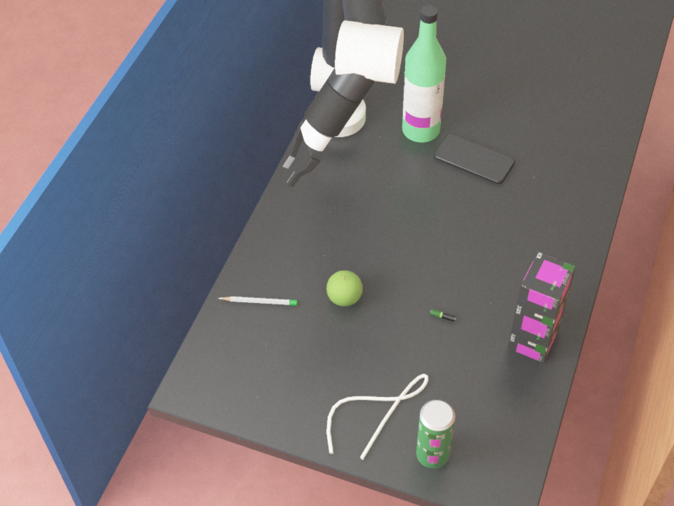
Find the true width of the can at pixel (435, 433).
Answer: 0.05 m
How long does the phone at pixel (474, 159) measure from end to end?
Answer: 0.15 m
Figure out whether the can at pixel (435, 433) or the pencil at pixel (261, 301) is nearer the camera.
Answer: the can
